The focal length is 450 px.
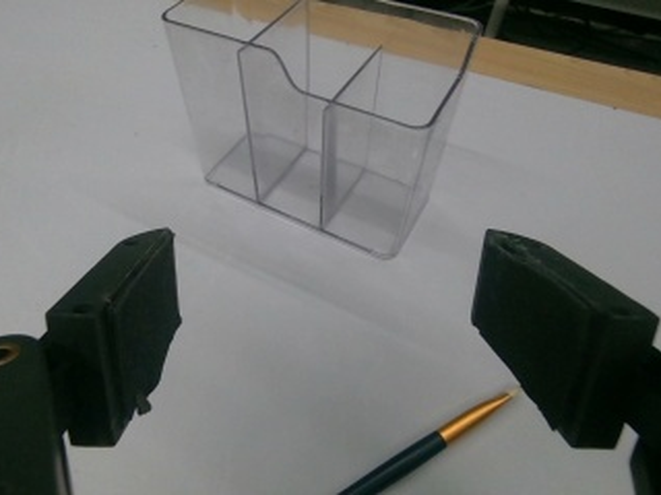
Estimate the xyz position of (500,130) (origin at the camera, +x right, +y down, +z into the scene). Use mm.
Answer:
(113, -78, 310)

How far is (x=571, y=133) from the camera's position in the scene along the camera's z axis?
1.022ft

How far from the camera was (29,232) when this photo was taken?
242 millimetres

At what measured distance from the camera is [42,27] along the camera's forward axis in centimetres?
37.6

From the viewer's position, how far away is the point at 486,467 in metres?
0.183

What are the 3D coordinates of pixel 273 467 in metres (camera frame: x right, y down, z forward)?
(-0.023, 0.089, 0.178)

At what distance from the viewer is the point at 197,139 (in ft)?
0.802

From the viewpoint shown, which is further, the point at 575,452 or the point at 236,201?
the point at 236,201

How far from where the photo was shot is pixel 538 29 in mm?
1849

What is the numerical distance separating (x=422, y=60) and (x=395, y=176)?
62 millimetres

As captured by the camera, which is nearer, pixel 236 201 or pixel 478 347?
pixel 478 347

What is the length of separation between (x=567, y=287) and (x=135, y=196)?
0.244m

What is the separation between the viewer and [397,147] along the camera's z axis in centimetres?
18.2

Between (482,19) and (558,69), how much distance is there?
5.381 ft

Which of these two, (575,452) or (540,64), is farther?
(540,64)

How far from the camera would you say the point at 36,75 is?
33.4 cm

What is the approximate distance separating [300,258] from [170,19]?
129 millimetres
